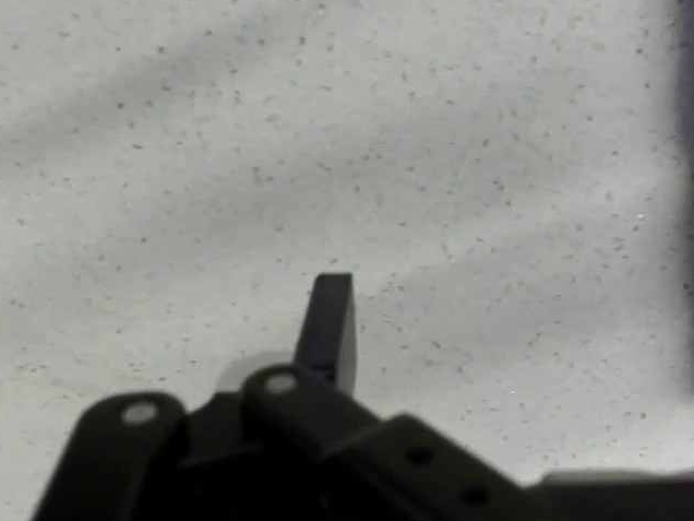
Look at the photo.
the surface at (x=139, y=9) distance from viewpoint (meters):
0.266
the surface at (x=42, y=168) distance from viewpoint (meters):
0.302
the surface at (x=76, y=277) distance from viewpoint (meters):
0.325
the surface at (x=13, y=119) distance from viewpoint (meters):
0.292
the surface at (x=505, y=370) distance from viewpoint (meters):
0.328
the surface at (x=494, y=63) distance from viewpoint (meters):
0.262
